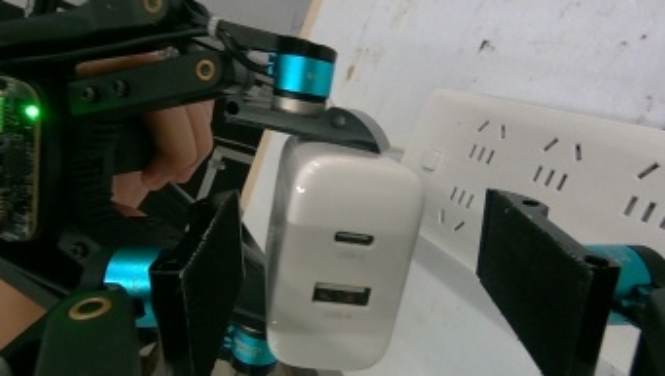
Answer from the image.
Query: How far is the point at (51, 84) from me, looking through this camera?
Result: 12.3 cm
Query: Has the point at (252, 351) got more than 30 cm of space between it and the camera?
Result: No
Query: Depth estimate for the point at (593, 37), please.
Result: 22.4 cm
